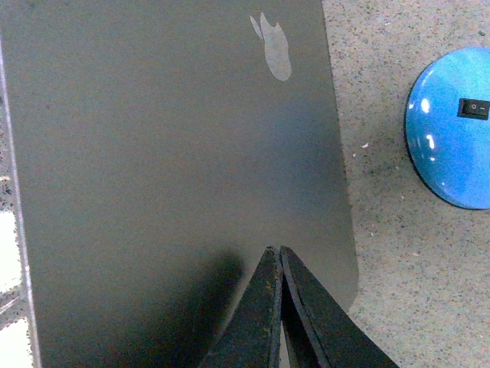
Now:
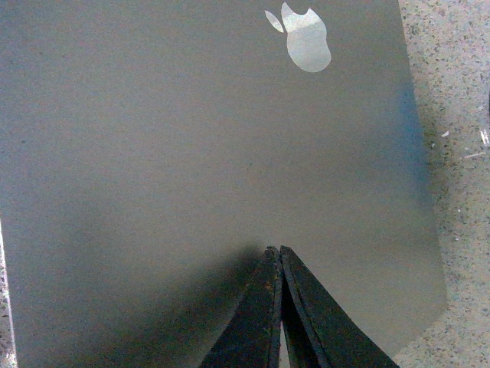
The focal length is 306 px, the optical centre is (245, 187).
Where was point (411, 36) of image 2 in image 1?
[338, 60]
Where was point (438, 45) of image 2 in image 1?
[361, 69]
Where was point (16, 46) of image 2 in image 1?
out of view
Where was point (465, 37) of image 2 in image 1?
[385, 62]
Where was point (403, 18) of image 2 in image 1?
[332, 44]
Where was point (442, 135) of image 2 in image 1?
[363, 146]
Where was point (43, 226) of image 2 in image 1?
out of view
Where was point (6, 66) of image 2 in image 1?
out of view
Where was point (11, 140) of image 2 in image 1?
out of view
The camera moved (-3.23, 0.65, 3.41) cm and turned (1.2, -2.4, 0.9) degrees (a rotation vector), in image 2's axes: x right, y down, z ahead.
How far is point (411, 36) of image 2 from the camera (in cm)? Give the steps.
Same point in image 1: (338, 60)
Lens distortion: small
With the camera's turn undone = (338, 60) rotated by (-1.2, 2.4, -0.9) degrees = (349, 64)
Parallax in x = 349 - 411 = -62 px
Pixels from centre = 349 - 245 = 104 px
Depth = (focal length * move right - pixels from centre * move ahead) / parallax = (306 * (-3.23) - 104 * 3.41) / (-62) = (-988.38 - 354.64) / (-62) = -1343.02 / (-62) = 21.7 cm
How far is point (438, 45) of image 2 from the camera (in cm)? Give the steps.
Same point in image 1: (361, 69)
Lens distortion: small
With the camera's turn undone = (361, 69) rotated by (-1.2, 2.4, -0.9) degrees = (373, 72)
Parallax in x = 373 - 438 = -65 px
Pixels from centre = 373 - 245 = 128 px
Depth = (focal length * move right - pixels from centre * move ahead) / parallax = (306 * (-3.23) - 128 * 3.41) / (-65) = (-988.38 - 436.48) / (-65) = -1424.86 / (-65) = 21.9 cm
